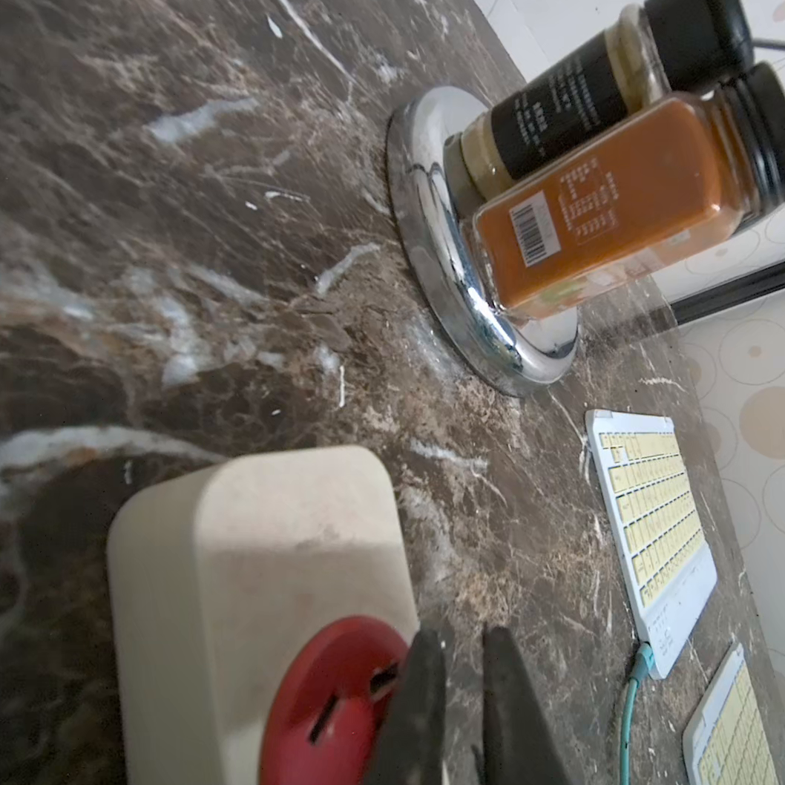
Query: Work out how far the gripper fingertips are from the orange spice bottle at pixel x=699, y=165.
Result: Approx. 14.7 centimeters
